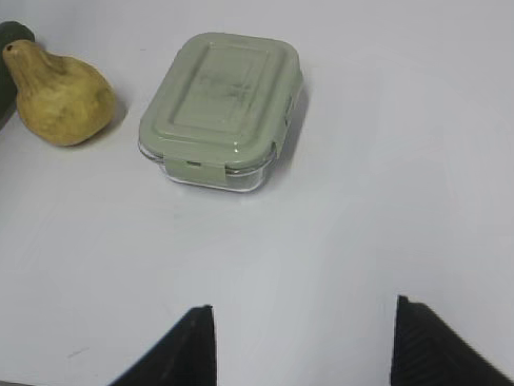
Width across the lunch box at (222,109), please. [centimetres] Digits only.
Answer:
10.6
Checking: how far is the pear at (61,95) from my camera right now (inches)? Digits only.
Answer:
15.9
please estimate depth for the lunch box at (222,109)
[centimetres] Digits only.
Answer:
38.7
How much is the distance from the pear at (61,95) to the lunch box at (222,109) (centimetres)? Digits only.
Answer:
13.0
